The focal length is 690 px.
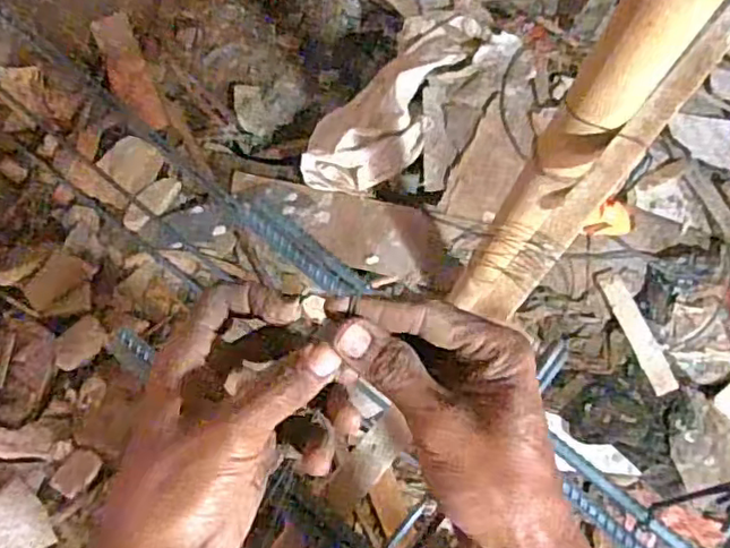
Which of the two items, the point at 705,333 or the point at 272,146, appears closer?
the point at 705,333

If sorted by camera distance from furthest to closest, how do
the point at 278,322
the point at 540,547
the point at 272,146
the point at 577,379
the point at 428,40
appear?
1. the point at 272,146
2. the point at 428,40
3. the point at 577,379
4. the point at 278,322
5. the point at 540,547

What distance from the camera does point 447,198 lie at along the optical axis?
1499 millimetres

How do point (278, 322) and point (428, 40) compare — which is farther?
point (428, 40)

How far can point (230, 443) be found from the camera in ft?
0.998

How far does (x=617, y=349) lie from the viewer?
1394mm

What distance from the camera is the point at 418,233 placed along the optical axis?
151.9 centimetres

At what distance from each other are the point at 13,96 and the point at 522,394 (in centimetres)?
176.6

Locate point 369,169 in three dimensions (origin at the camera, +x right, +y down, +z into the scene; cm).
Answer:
(1.0, -23.3, 152.3)

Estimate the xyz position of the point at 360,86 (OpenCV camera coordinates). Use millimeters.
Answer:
(-12, -481, 1760)

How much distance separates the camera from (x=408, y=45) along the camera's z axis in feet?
5.259

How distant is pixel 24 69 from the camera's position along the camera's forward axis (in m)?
1.757

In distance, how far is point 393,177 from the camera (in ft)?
4.999

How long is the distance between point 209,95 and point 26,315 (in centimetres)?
69.4

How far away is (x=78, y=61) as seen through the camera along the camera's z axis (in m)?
1.761

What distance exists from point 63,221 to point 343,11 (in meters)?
0.897

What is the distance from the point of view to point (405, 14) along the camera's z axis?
159.9 cm

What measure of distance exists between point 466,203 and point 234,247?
549 mm

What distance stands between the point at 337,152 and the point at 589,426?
0.788 meters

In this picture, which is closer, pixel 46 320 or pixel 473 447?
pixel 473 447

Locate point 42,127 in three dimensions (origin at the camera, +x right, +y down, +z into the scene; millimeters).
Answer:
(-802, -364, 1705)

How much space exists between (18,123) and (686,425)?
1.670 metres

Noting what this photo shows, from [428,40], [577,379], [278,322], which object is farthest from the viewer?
[428,40]
